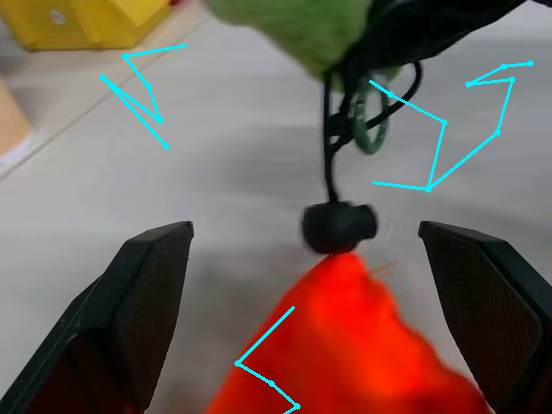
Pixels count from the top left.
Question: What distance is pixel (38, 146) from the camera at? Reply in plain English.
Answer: 10.1 inches from the camera.

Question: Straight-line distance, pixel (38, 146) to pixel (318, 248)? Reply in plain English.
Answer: The distance is about 10.1 inches.

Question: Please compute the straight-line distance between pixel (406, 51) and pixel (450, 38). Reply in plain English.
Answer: Approximately 0.4 inches.

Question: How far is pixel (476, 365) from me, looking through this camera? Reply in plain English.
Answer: About 2.9 inches.

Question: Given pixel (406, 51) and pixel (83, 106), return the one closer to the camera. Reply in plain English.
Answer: The closer one is pixel (406, 51).

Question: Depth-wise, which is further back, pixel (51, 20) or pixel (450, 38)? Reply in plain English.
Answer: Pixel (51, 20) is more distant.

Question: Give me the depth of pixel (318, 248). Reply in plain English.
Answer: It's roughly 3.9 inches from the lens.

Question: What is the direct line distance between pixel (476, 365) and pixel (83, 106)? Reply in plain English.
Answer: roughly 13.0 inches

